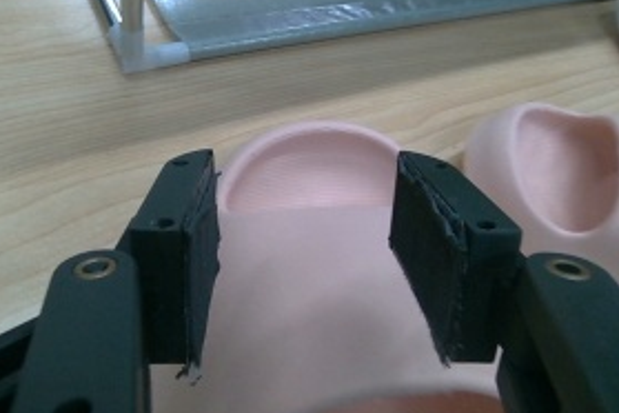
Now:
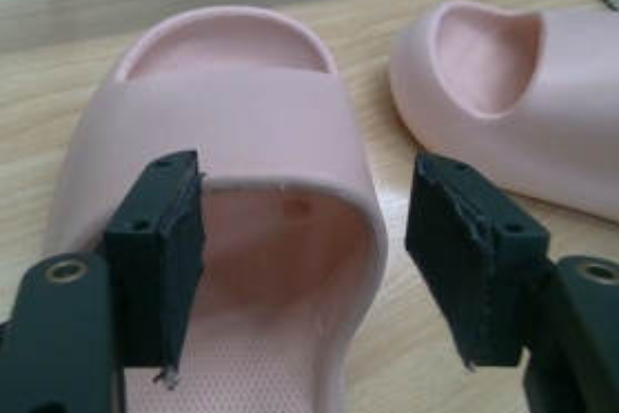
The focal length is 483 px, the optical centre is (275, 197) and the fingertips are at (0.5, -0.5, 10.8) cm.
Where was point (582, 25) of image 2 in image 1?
out of view
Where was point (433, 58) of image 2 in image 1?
[514, 167]
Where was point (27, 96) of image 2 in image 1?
[111, 202]
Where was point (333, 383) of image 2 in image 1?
out of view
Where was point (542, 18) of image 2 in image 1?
[616, 127]
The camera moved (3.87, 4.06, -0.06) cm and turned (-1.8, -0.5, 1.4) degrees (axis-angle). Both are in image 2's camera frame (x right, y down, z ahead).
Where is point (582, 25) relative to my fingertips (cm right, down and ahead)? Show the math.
Same point in image 1: out of view, so can't triangulate
Estimated depth ~ 21.7 cm
Right of the camera ~ 14.0 cm
Down from the camera ~ -7.8 cm
From the fingertips = (right, down, depth) - fingertips = (14.0, -7.8, 21.7) - (0.5, -0.5, 10.8) = (13.5, -7.3, 10.9) cm
Is that point where the fingertips would close? no
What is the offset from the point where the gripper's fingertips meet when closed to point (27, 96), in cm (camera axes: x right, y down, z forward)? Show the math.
Same point in image 1: (111, 202)
Lens distortion: small
With the camera's turn undone = (111, 202) rotated by (1.8, 0.5, -1.4) degrees = (116, 191)
Parallax in y = 191 - 96 = 95 px
Pixels from centre = 191 - 197 = -6 px
Depth = (focal length * move down - pixels from centre * move ahead) / parallax = (483 * 4.06 - (-6) * (-0.06)) / 95 = (1960.98 - 0.36) / 95 = 1960.62 / 95 = 20.6 cm
Right of the camera = (x - centre x) * depth / focal length = (27 - 275) * 20.6 / 483 = -10.6 cm
Down from the camera = (y - centre y) * depth / focal length = (96 - 197) * 20.6 / 483 = -4.3 cm
From the fingertips = (right, down, depth) - fingertips = (-10.6, -4.3, 20.6) - (0.5, -0.5, 10.8) = (-11.1, -3.8, 9.8) cm
Is that point where the fingertips would close? no
